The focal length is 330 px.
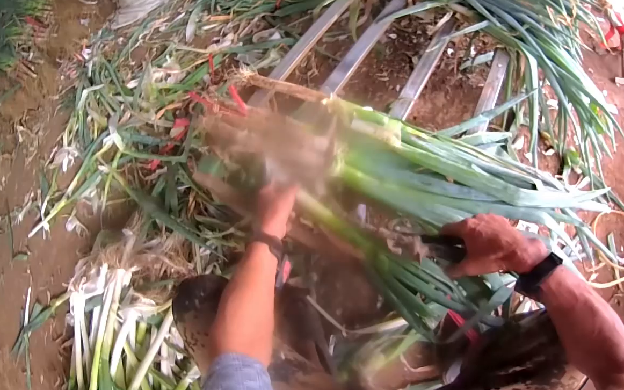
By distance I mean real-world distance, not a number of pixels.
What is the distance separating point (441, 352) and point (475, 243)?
19.38 inches

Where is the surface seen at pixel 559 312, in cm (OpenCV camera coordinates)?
(29.0, 15.0, 29.4)

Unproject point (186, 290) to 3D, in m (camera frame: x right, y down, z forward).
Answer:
(-0.182, 0.136, 0.434)

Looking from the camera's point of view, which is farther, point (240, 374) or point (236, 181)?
point (236, 181)

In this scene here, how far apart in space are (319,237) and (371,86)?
661 millimetres

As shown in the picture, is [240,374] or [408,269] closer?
[240,374]

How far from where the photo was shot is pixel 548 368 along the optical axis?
31.4 cm

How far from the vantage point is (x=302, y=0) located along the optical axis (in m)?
1.194

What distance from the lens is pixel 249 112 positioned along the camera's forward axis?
70.8cm

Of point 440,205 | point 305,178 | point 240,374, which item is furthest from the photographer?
point 305,178

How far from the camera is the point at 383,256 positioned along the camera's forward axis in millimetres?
565

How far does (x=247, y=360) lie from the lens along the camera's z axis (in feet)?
1.045

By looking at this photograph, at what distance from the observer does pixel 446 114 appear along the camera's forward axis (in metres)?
0.998

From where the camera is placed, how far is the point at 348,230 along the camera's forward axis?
0.592m

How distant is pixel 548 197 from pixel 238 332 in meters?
0.554

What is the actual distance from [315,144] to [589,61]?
4.454 ft

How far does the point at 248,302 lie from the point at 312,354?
1.307ft

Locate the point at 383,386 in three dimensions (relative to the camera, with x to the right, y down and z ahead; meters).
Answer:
(0.167, 0.505, 0.743)

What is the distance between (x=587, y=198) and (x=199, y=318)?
2.453 ft

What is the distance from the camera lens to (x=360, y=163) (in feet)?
1.959

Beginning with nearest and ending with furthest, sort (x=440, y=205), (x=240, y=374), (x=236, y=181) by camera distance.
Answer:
(x=240, y=374) → (x=440, y=205) → (x=236, y=181)

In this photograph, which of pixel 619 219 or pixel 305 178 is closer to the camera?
pixel 305 178

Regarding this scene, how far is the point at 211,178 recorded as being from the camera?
2.346 ft
